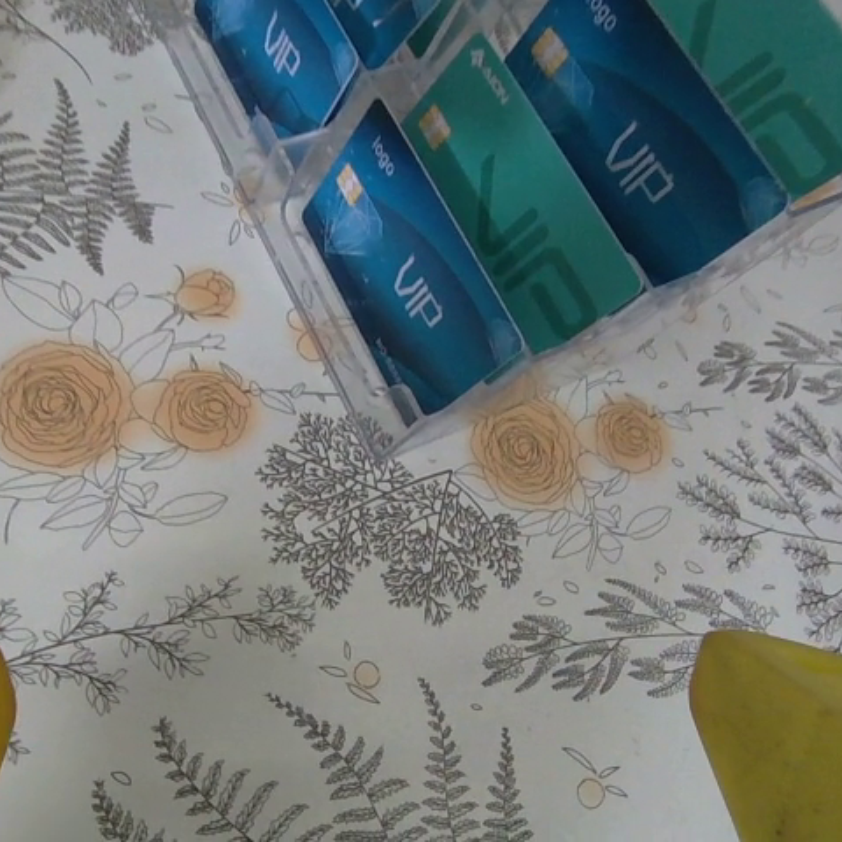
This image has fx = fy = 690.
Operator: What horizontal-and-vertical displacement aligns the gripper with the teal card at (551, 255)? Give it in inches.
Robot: 2.2 inches to the right, then 1.3 inches up.
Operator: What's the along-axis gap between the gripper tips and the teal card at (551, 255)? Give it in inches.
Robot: 4.5 inches.
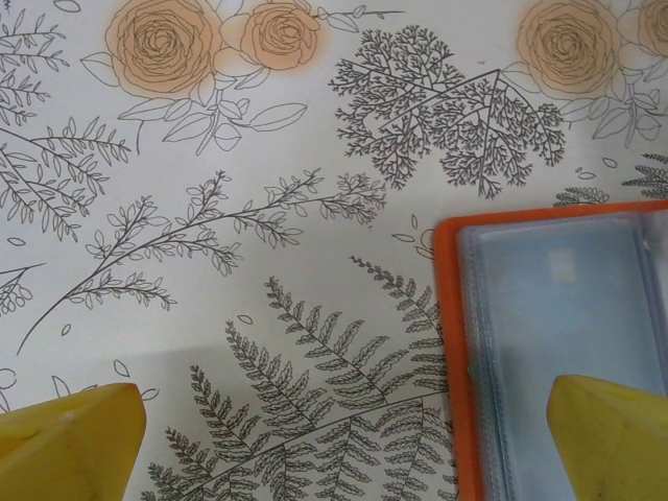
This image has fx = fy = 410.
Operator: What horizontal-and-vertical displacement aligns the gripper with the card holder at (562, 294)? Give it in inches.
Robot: 2.8 inches to the right, then 0.1 inches up.
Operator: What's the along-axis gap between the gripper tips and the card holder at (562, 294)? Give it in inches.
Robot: 1.6 inches.
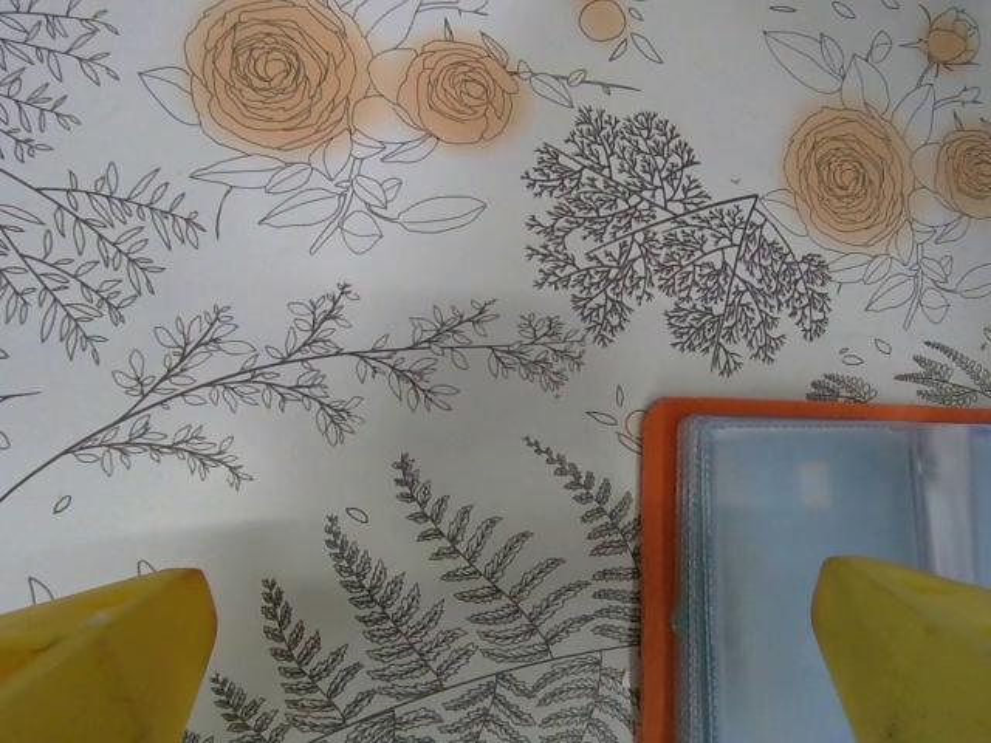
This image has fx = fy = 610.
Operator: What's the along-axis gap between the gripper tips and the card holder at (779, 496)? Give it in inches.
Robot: 1.7 inches.
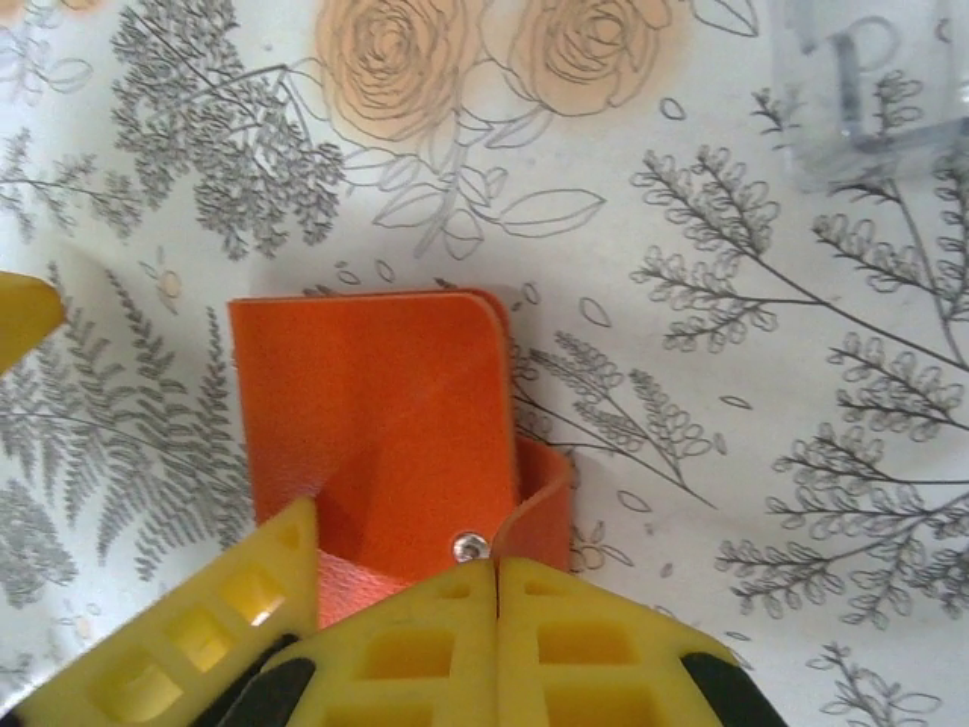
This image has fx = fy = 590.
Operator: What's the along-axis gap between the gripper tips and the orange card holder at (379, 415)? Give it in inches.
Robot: 1.2 inches.
